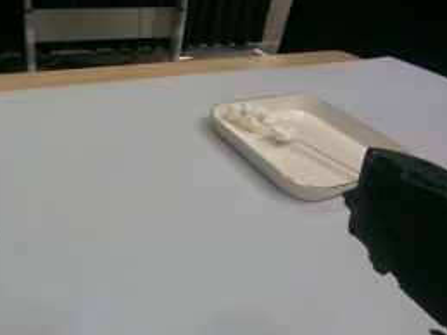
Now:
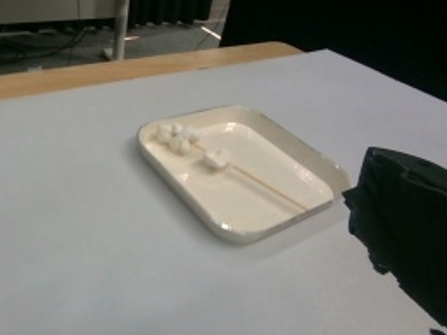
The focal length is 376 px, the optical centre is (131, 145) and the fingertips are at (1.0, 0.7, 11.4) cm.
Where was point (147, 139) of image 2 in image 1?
[219, 116]
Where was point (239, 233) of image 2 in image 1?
[309, 187]
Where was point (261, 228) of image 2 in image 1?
[330, 185]
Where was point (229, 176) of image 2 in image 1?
[295, 150]
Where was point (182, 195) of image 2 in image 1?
[253, 160]
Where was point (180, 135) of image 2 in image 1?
[249, 113]
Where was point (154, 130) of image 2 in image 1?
[224, 110]
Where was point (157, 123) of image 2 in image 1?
[227, 104]
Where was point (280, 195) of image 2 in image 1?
[344, 166]
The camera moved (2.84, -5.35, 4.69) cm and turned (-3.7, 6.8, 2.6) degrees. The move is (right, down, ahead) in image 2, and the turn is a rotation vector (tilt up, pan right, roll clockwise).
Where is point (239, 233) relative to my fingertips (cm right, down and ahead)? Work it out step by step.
Match in image 1: (309, 187)
Lens distortion: small
Without the rotation = (309, 187) rotated by (3.7, -6.8, -2.6) degrees = (257, 154)
Shift in y = 154 - 233 = -79 px
Pixels from centre = 154 - 145 = 9 px
Depth = (focal length * move down - pixels from centre * move ahead) / shift = (376 * (-5.35) - 9 * 4.69) / (-79) = (-2011.6 - 42.21) / (-79) = -2053.81 / (-79) = 26.0 cm
Right of the camera = (x - centre x) * depth / focal length = (239 - 131) * 26.0 / 376 = 7.5 cm
Down from the camera = (y - centre y) * depth / focal length = (233 - 145) * 26.0 / 376 = 6.1 cm
From the fingertips = (right, down, depth) - fingertips = (7.5, 6.1, 26.0) - (1.0, 0.7, 11.4) = (6.5, 5.4, 14.6) cm
Would the fingertips close on that exact spot? no
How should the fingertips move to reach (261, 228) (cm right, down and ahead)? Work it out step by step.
Match in image 1: (330, 185)
Lens distortion: small
Without the rotation = (330, 185) rotated by (3.7, -6.8, -2.6) degrees = (276, 152)
Shift in y = 152 - 228 = -76 px
Pixels from centre = 152 - 145 = 7 px
Depth = (focal length * move down - pixels from centre * move ahead) / shift = (376 * (-5.35) - 7 * 4.69) / (-76) = (-2011.6 - 32.83) / (-76) = -2044.43 / (-76) = 26.9 cm
Right of the camera = (x - centre x) * depth / focal length = (261 - 131) * 26.9 / 376 = 9.3 cm
Down from the camera = (y - centre y) * depth / focal length = (228 - 145) * 26.9 / 376 = 5.9 cm
From the fingertips = (right, down, depth) - fingertips = (9.3, 5.9, 26.9) - (1.0, 0.7, 11.4) = (8.3, 5.2, 15.5) cm
Would the fingertips close on that exact spot? no
